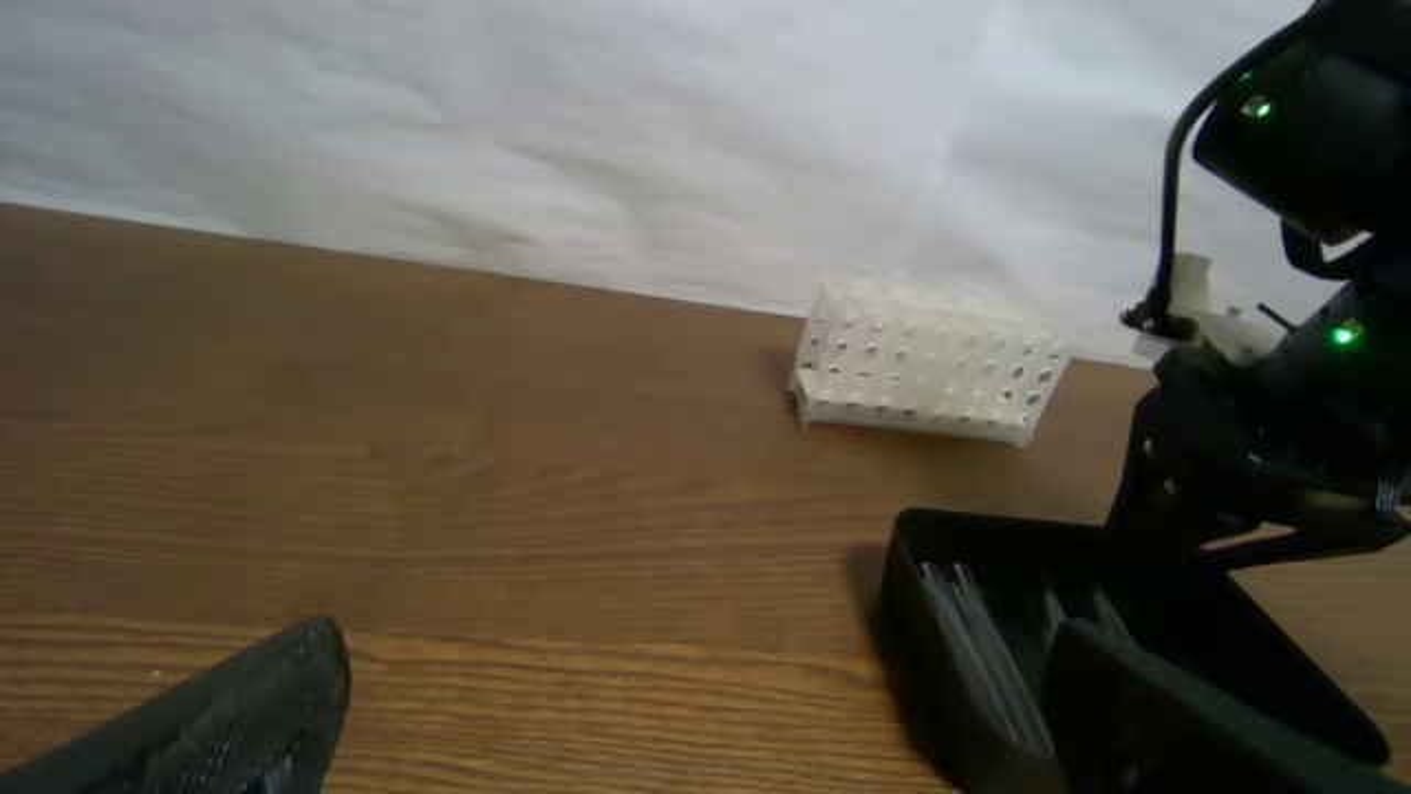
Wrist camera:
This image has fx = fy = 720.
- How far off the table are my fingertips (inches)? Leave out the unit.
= 6.6
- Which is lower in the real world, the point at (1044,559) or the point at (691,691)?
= point at (691,691)
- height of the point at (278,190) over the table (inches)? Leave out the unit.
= 1.6
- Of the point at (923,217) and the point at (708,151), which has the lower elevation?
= point at (923,217)
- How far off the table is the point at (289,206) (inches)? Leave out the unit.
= 1.1
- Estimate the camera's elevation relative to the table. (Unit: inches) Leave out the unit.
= 9.7
